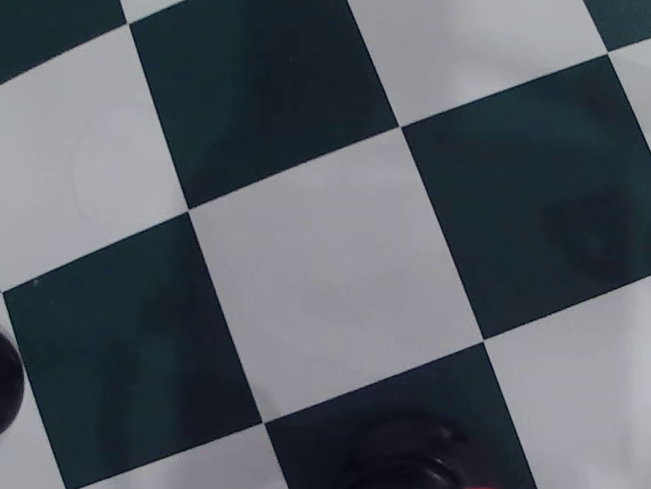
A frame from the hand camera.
### what depth is the board near column 73, row 148 at
a: 24 inches
b: 7 inches
c: 13 inches
b

### what depth is the spot at pixel column 645, row 338 at
a: 17 inches
b: 6 inches
c: 10 inches
b

### what depth is the spot at pixel column 631, row 141 at
Roughly is fine.
6 inches

### what depth is the spot at pixel column 220, row 15 at
a: 12 inches
b: 22 inches
c: 4 inches
d: 7 inches
d

